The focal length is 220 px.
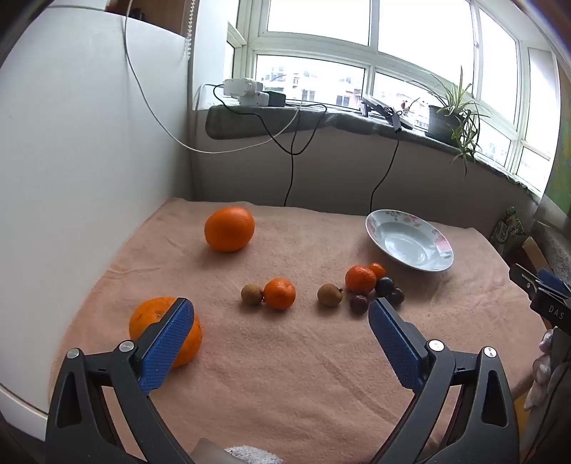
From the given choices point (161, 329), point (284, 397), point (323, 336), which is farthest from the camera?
point (323, 336)

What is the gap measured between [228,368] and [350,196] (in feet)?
1.65

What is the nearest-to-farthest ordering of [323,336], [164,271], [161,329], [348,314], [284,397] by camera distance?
[161,329] < [284,397] < [323,336] < [348,314] < [164,271]

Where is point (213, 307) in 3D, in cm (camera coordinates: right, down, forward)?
(-7.8, 8.0, 23.5)

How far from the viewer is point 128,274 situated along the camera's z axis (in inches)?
10.00

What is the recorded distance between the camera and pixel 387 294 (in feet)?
0.84

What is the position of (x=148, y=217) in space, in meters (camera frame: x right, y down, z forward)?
(-0.253, -0.037, 0.362)

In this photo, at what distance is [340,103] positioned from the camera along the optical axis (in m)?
1.10

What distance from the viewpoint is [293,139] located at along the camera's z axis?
486mm

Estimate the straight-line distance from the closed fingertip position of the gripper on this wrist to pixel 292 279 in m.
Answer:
0.15

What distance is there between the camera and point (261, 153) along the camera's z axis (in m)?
0.51

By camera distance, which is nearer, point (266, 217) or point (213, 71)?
point (266, 217)

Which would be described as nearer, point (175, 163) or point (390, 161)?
point (175, 163)

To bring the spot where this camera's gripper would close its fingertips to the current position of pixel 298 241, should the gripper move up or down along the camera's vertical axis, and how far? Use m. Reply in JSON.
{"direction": "up", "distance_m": 0.028}

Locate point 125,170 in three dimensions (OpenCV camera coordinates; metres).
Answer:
(-0.247, -0.106, 0.273)

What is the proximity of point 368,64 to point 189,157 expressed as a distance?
111.4cm

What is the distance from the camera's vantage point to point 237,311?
0.24 meters

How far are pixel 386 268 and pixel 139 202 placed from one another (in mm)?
429

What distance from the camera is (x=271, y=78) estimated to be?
3.345 feet

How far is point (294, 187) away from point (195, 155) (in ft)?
0.91

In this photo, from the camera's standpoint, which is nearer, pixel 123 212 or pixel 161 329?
pixel 161 329

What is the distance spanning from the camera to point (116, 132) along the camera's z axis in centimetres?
22.6

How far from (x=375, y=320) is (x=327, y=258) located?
0.22 meters

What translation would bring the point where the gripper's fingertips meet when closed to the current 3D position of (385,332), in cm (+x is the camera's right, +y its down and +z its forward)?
(5.0, 1.0, -4.2)

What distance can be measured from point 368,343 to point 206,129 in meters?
0.54

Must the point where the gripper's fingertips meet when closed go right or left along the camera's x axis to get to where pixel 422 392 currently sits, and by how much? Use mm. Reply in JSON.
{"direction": "right", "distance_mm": 43}

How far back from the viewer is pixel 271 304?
0.772 feet
